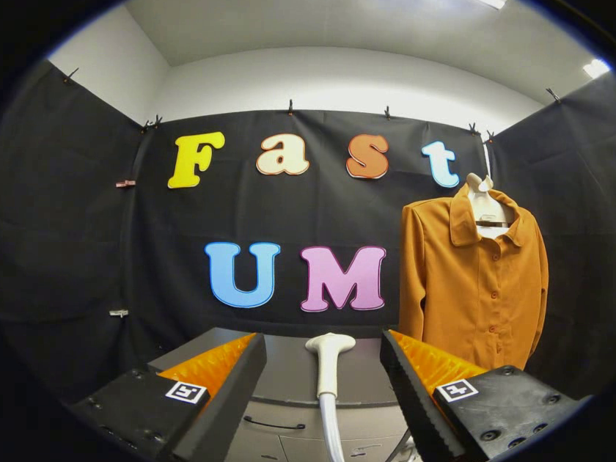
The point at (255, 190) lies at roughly 40.5 in from the camera.
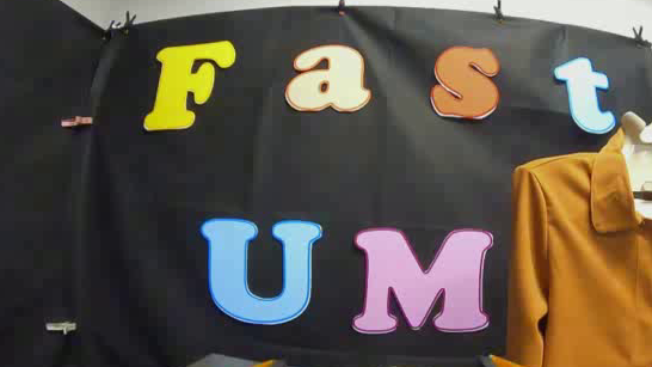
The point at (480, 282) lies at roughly 36.7 in from the camera.
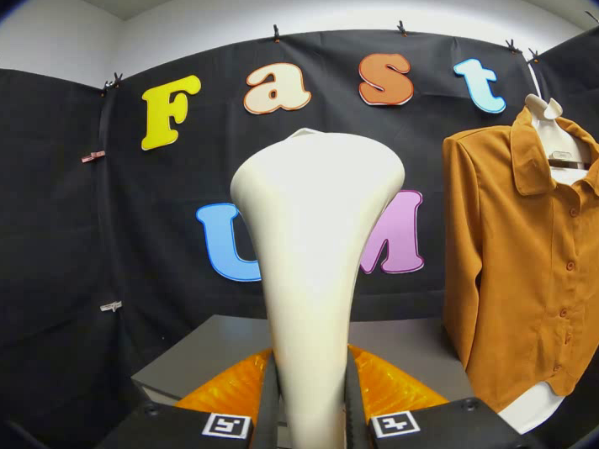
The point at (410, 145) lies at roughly 33.4 in from the camera.
